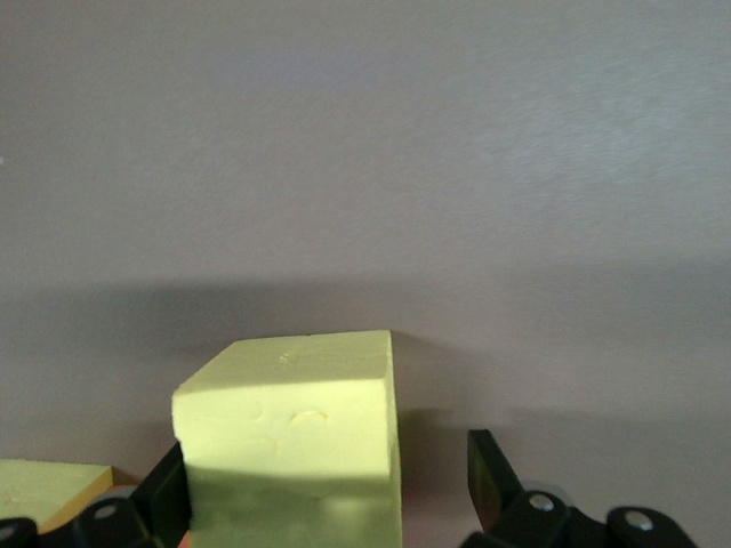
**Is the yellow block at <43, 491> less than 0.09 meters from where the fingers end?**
no

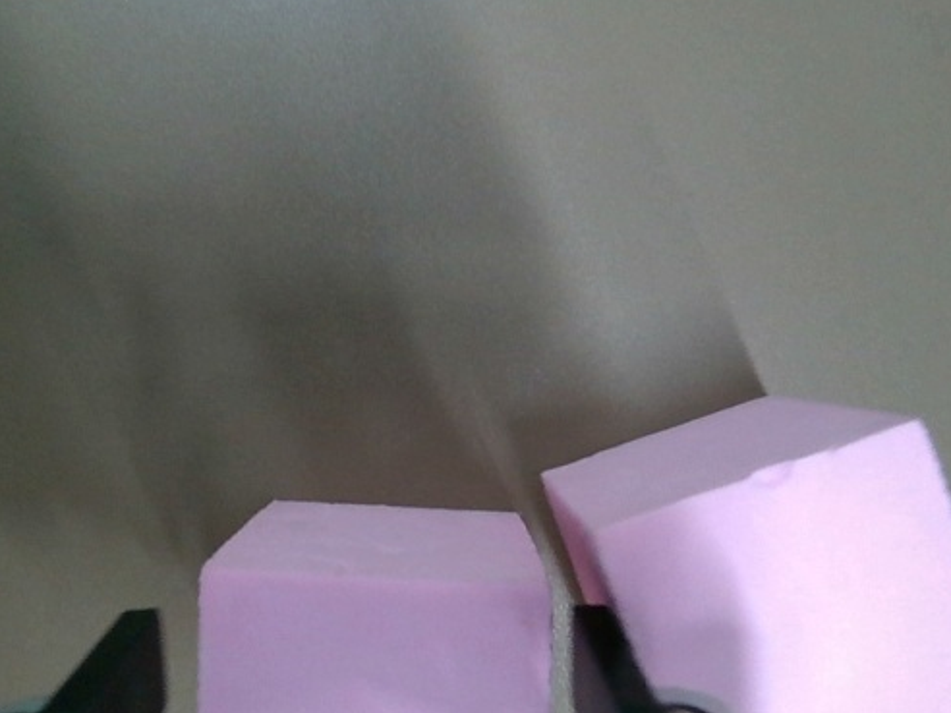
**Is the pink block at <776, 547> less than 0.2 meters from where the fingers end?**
yes

